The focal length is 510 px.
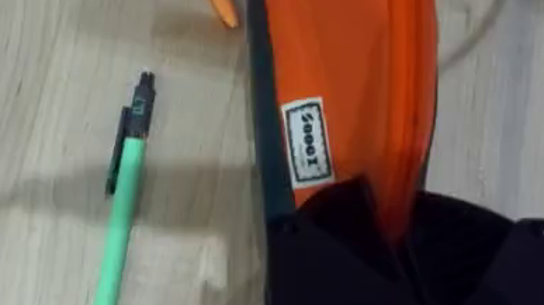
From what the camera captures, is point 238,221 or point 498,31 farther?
point 498,31

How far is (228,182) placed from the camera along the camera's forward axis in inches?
10.06

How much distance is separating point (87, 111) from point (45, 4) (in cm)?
5.9

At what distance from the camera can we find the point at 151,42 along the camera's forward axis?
262mm

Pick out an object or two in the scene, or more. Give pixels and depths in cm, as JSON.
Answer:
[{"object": "green pen", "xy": [117, 250], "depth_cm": 23.7}]

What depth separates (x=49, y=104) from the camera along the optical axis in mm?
250

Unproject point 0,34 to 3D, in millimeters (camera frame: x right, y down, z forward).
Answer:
(-135, -59, 253)

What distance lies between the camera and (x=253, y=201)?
0.256 meters

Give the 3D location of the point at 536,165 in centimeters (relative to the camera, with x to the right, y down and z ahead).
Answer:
(14.2, 0.7, 28.0)

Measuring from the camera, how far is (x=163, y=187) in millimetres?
251

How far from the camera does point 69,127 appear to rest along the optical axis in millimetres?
250

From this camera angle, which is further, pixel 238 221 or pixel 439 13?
pixel 439 13

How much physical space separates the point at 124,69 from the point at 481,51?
19.2cm

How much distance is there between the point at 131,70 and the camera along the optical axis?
0.258 m

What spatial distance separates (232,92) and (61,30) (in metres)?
0.091

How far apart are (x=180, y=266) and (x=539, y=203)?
0.627 ft

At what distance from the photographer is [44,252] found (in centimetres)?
23.9

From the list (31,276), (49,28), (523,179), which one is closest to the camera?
(31,276)
